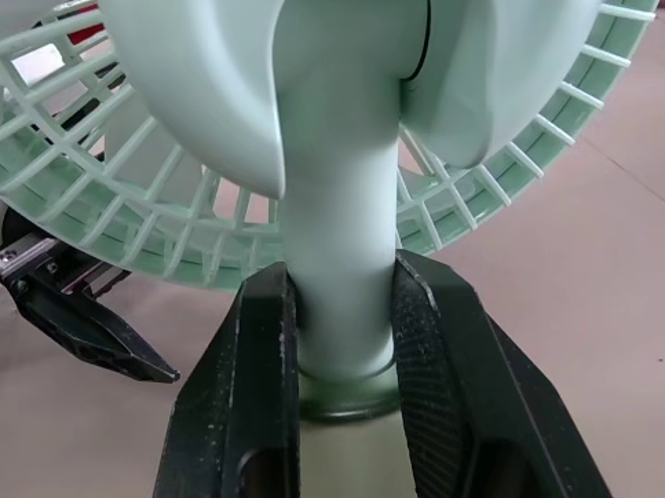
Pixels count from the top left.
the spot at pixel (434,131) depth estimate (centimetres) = 6.7
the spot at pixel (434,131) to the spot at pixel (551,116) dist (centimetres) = 5.8
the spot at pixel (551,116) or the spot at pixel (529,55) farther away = spot at pixel (551,116)
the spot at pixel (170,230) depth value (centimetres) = 10.2
